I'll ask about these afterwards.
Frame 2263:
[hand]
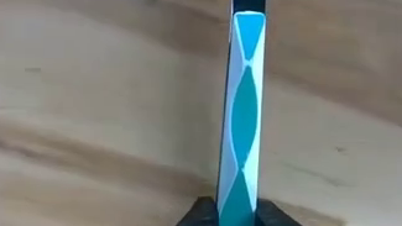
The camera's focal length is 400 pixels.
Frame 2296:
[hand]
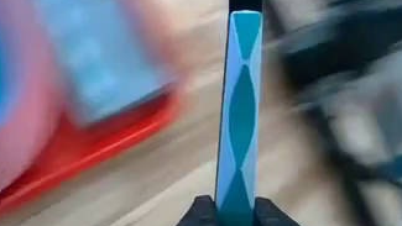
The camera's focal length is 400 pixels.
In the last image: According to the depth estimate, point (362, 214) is 681 mm from the camera.
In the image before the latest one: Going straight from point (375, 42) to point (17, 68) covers 90 mm.
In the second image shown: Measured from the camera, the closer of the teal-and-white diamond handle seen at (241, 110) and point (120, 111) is the teal-and-white diamond handle seen at (241, 110).
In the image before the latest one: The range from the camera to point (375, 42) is 100 mm.
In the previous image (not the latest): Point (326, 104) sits 106 mm from the camera.
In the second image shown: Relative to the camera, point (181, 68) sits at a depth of 522 mm.
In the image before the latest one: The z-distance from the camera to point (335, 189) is 115 mm.
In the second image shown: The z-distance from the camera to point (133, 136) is 422 mm.
